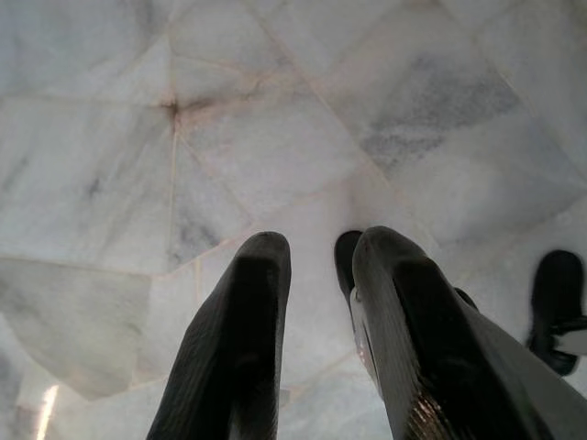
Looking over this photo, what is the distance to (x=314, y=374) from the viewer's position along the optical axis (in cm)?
66.6

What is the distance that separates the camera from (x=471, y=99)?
2.062ft

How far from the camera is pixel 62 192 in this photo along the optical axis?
729 millimetres

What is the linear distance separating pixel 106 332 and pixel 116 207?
24.1 centimetres

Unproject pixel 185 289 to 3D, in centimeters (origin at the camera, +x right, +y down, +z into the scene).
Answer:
(-20.7, 12.8, 69.5)

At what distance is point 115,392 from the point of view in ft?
2.353

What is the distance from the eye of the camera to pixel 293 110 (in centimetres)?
66.3

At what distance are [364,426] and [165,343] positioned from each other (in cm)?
39.2

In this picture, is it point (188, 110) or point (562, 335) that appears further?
point (188, 110)

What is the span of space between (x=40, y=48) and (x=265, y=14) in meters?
0.486

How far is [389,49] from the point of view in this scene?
2.105 ft

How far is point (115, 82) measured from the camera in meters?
0.714

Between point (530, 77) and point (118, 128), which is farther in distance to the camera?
point (118, 128)

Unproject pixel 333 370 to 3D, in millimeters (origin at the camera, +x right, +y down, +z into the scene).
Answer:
(64, 266, 661)

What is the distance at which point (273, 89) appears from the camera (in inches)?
26.26

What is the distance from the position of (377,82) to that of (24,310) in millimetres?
805
